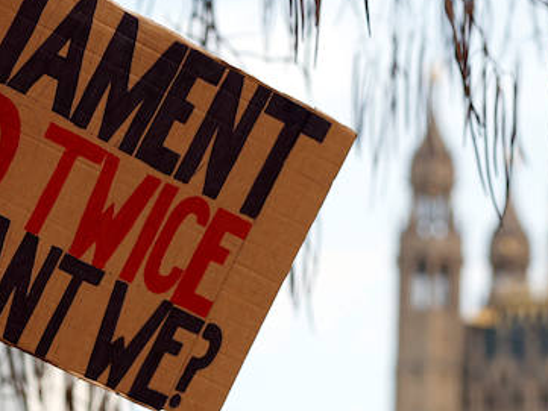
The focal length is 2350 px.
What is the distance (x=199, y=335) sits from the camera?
3.37m

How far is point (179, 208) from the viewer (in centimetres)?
335

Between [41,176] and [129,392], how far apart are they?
0.35 metres

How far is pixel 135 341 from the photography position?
3.35m

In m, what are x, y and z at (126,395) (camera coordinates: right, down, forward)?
(-0.21, 0.27, 3.38)

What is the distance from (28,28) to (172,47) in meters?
0.22

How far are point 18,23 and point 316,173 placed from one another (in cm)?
49

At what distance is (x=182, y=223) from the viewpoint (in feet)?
11.0

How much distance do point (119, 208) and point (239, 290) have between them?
21 cm

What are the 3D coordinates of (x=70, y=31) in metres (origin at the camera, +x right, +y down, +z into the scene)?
(-0.29, -0.25, 3.32)

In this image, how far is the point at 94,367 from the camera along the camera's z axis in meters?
3.34

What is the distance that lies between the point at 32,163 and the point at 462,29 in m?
0.63

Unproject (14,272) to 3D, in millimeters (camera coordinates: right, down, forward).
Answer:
(-362, 93, 3264)

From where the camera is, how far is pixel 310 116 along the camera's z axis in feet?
11.3

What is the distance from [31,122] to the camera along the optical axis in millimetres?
3283

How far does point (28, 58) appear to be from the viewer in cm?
328

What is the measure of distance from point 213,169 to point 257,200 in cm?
8

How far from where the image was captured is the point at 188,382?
337 centimetres
